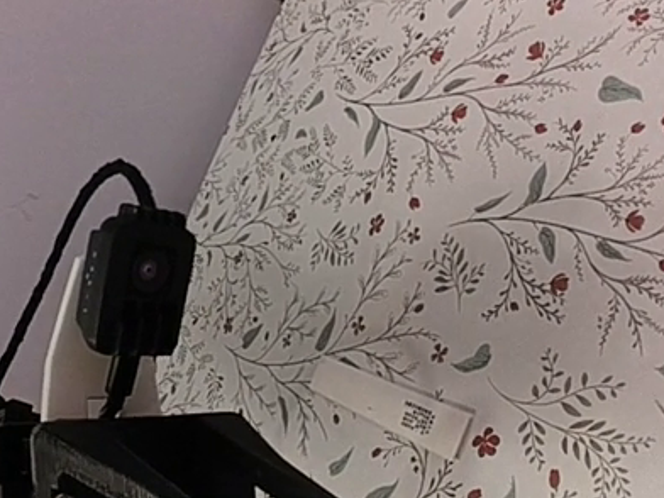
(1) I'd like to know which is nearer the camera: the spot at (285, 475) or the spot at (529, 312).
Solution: The spot at (285, 475).
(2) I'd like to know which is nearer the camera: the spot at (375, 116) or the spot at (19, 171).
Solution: The spot at (375, 116).
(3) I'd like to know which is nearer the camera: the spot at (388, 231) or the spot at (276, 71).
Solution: The spot at (388, 231).
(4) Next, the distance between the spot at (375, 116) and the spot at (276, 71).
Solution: 10.0 inches.
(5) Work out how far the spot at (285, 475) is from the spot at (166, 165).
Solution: 26.8 inches.
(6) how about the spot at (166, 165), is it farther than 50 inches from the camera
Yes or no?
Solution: No.
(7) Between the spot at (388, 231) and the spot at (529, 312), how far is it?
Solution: 5.8 inches.
